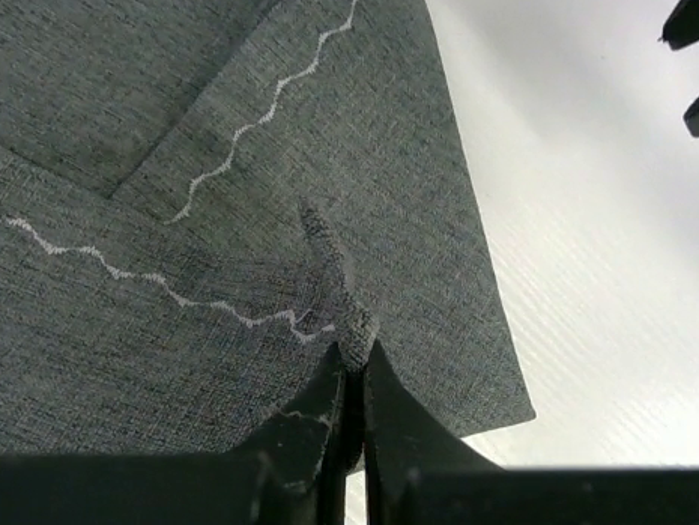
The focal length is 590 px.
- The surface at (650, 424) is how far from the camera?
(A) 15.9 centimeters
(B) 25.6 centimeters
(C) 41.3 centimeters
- B
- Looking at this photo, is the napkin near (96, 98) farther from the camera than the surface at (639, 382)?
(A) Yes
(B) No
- B
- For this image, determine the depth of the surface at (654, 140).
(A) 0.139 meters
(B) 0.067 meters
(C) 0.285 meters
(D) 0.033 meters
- C
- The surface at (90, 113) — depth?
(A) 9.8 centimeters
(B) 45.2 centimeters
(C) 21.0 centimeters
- C
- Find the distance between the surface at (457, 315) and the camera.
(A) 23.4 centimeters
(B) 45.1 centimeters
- A
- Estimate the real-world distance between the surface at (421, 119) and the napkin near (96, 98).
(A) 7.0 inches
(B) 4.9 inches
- B
